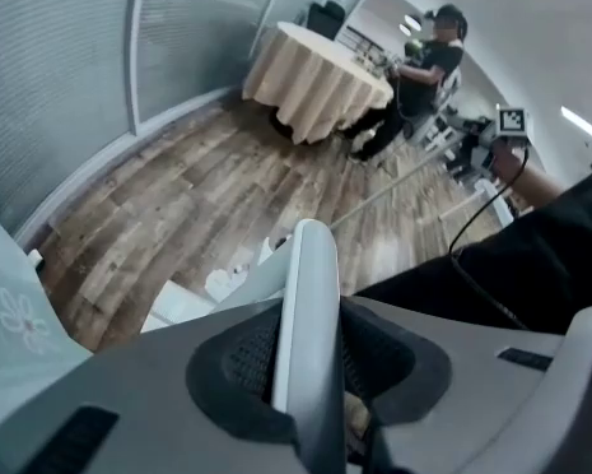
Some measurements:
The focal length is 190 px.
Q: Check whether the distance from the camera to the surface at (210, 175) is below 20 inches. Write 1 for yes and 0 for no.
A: 0
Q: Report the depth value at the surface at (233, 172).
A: Around 43.5 inches.
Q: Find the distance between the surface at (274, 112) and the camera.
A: About 56.5 inches from the camera.
